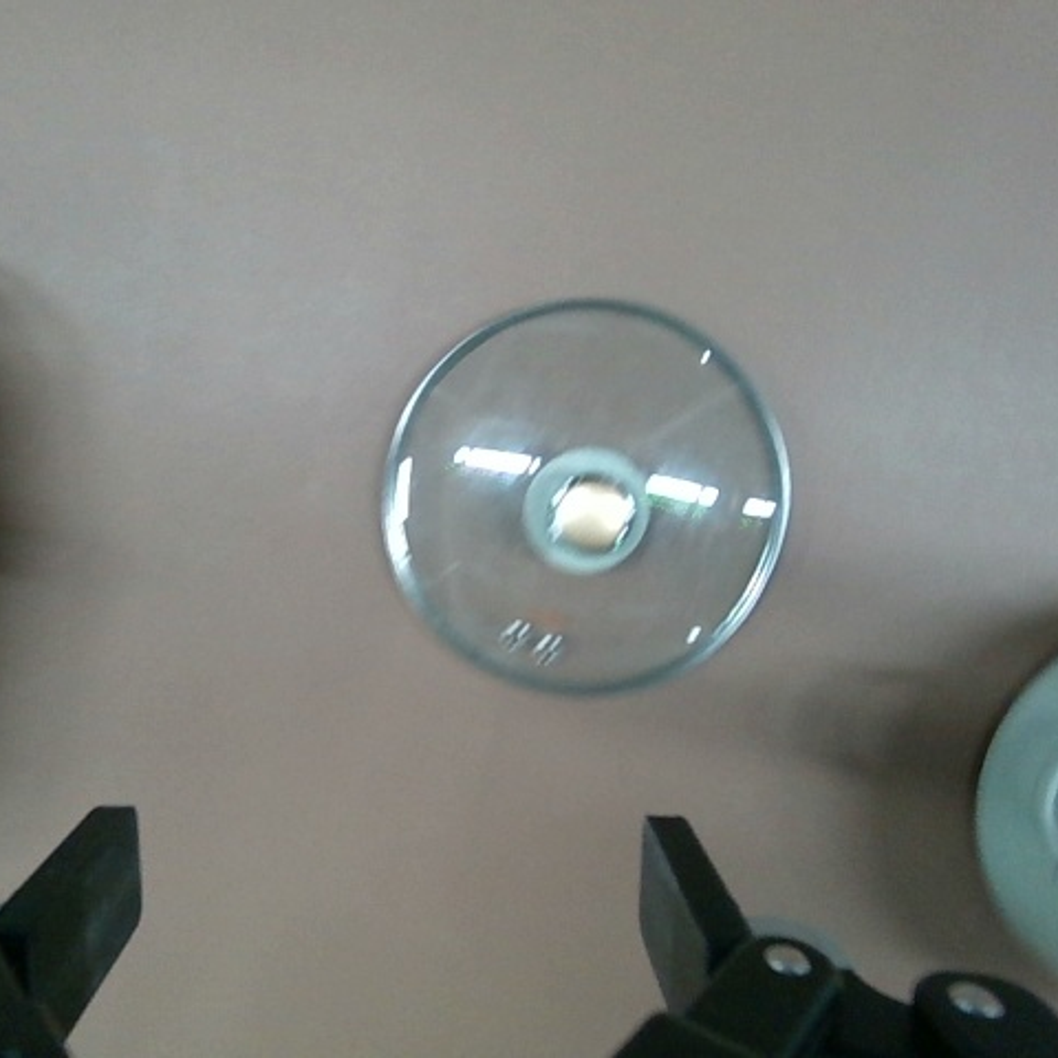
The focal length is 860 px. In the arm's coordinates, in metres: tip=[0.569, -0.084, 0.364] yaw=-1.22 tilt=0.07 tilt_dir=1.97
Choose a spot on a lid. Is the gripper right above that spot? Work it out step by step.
Lid: at (587, 486)
Going straight down, the gripper lands at: (474, 582)
Gap right in the picture ≈ 0.066 m
Gap up in the picture ≈ 0.061 m
Picture right, in the arm's axes = (cos(yaw), sin(yaw)) = (cos(-1.22), sin(-1.22)) = (0.344, -0.939)
Picture up, in the arm's axes = (-sin(yaw), cos(yaw)) = (0.939, 0.344)
Move = gap right × picture right + gap up × picture up = 0.066 × (0.344, -0.939) + 0.061 × (0.939, 0.344) = (0.080, -0.041) m
Target = tip + move = (0.569, -0.084) + (0.080, -0.041) = (0.649, -0.125) m
Distance to move = √(0.080² + (-0.041)²) = 0.090 m
Lined up (within 0.02 m)? 0.090 ≥ 0.02, so no
